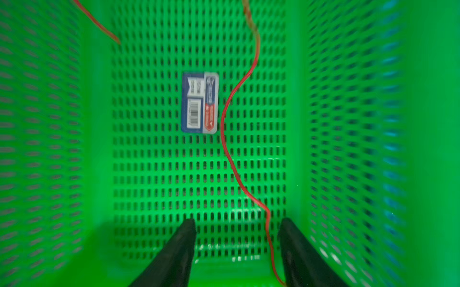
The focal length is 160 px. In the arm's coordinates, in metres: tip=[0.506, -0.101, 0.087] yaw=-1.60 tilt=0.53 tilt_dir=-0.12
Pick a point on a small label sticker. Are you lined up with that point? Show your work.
Small label sticker: at (200, 84)
Spot straight below the gripper: (231, 198)
Offset right in the image ≈ -0.029 m
Offset up in the image ≈ 0.101 m
Image right, in the arm's axes = (cos(yaw), sin(yaw)) = (cos(-1.60), sin(-1.60)) = (-0.029, -1.000)
Image up, in the arm's axes = (-sin(yaw), cos(yaw)) = (1.000, -0.029)
Move = offset right × image right + offset up × image up = -0.029 × (-0.029, -1.000) + 0.101 × (1.000, -0.029) = (0.102, 0.026) m
Target = tip + move = (0.506, -0.101) + (0.102, 0.026) = (0.608, -0.075) m
Length of the move = √(0.102² + 0.026²) = 0.105 m
Lined up (within 0.02 m)? 0.105 ≥ 0.02, so no
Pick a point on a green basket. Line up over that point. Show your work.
Green basket: at (342, 130)
Spot straight below the gripper: (231, 198)
Offset right in the image ≈ 0.076 m
Offset up in the image ≈ 0.055 m
Image right, in the arm's axes = (cos(yaw), sin(yaw)) = (cos(-1.60), sin(-1.60)) = (-0.029, -1.000)
Image up, in the arm's axes = (-sin(yaw), cos(yaw)) = (1.000, -0.029)
Move = offset right × image right + offset up × image up = 0.076 × (-0.029, -1.000) + 0.055 × (1.000, -0.029) = (0.053, -0.078) m
Target = tip + move = (0.506, -0.101) + (0.053, -0.078) = (0.559, -0.179) m
Length of the move = √(0.053² + (-0.078)²) = 0.094 m
Already lined up (within 0.02 m)? 0.094 ≥ 0.02, so no
